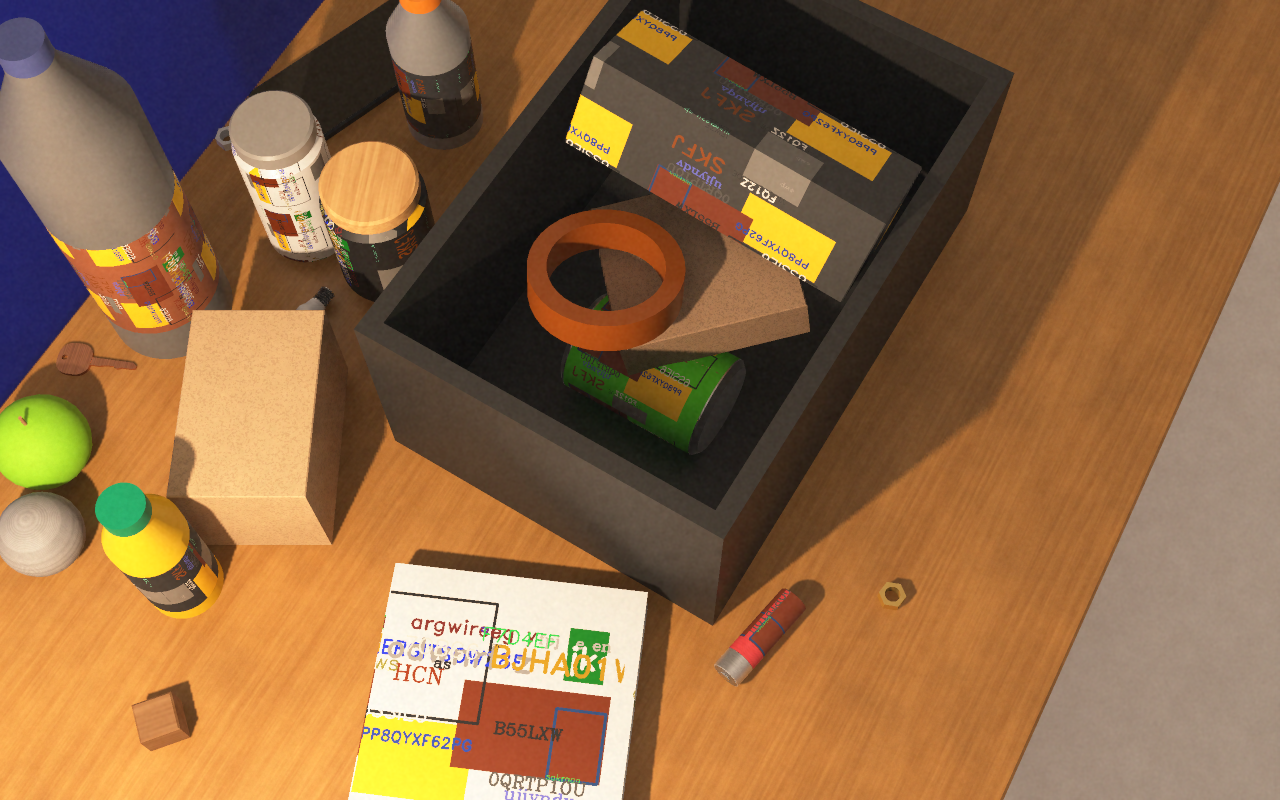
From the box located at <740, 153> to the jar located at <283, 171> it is 317 mm.
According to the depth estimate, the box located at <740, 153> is 962 mm from the camera.
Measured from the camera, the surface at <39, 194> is 936 mm away.
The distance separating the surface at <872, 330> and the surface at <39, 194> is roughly 527 mm.
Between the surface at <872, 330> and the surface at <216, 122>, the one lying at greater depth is the surface at <216, 122>.
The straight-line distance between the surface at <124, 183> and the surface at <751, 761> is 533 mm.
